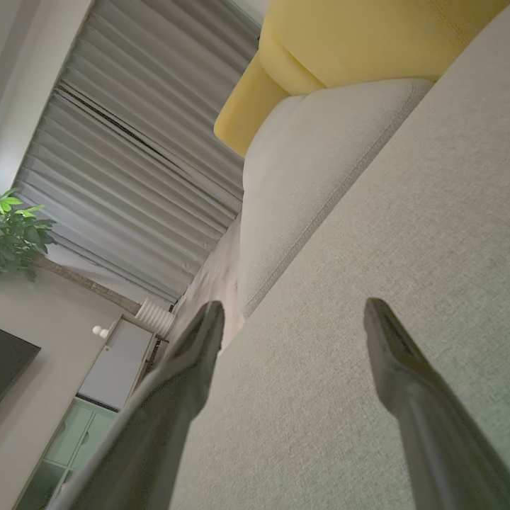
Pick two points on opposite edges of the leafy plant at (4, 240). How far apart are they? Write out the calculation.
Physical span ~ 66.8 cm
Endpoints: (1, 196), (7, 272)
Apparent span = sqrt((7 - 1)**2 + (272 - 196)**2) = 76 px
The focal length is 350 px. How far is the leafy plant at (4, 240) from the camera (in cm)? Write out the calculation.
Depth = focal length * physical span / apparent span = 350 * 66.8 / 76 = 307.6 cm
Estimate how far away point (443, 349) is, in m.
0.19
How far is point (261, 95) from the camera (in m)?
2.52
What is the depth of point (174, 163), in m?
3.56
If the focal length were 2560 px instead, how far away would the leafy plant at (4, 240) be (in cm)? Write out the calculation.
Depth = focal length * physical span / apparent span = 2560 * 66.8 / 76 = 2250.1 cm
